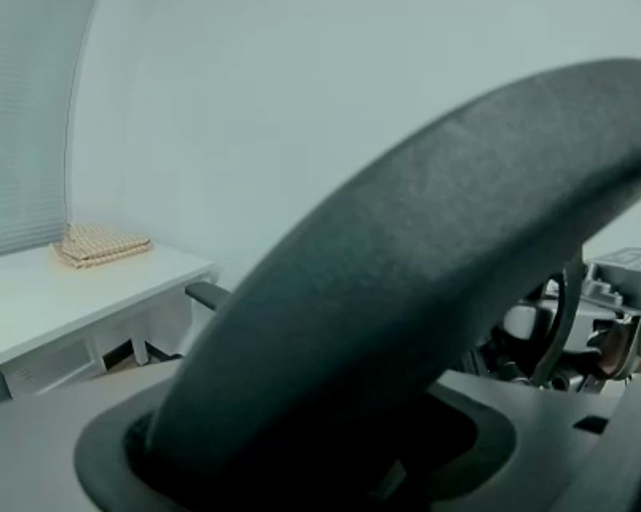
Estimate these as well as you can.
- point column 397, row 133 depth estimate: 22.5 inches
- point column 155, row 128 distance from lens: 29.8 inches
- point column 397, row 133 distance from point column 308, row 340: 25.5 inches
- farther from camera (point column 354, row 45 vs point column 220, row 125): point column 220, row 125
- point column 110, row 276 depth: 20.6 inches
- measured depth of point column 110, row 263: 22.9 inches
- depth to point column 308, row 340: 2.4 inches
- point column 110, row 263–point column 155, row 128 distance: 22.3 inches
